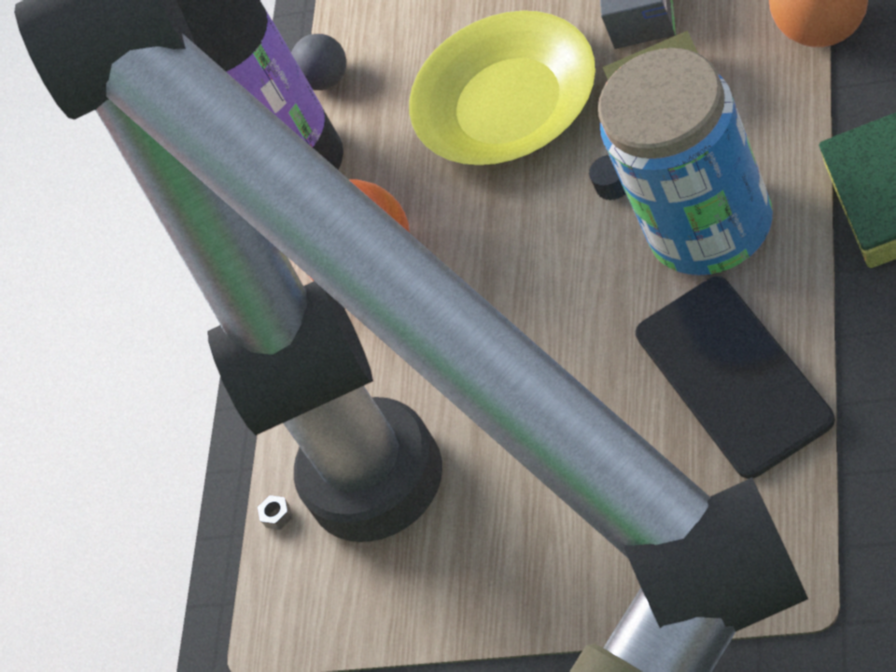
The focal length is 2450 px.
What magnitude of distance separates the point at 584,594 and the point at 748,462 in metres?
0.132

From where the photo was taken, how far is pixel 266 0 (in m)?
2.979

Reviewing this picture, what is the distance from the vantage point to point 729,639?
1330mm

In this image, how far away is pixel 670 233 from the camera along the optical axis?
1.608 m

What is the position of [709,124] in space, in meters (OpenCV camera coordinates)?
(0.164, -0.133, 1.537)

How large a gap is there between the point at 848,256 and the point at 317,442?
375 millimetres

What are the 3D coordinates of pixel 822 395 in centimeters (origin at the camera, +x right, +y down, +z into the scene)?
(23.9, 3.8, 156.6)

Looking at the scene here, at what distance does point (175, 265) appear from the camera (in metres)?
2.788

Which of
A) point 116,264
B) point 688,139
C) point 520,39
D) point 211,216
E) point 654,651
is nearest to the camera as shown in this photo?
point 654,651

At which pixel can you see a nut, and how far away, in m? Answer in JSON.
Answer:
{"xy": [270, 508], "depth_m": 1.651}

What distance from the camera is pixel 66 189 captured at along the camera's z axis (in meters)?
2.911

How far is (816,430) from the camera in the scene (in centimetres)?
154.3

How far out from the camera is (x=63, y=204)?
289.8cm

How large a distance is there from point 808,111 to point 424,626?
450mm

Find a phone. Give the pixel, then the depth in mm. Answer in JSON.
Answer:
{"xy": [735, 377], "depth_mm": 1584}

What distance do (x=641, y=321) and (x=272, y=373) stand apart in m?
0.281

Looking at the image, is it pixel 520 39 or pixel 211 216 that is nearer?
pixel 211 216

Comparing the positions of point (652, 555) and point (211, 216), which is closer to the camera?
point (652, 555)

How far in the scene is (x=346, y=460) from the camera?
156.7 cm
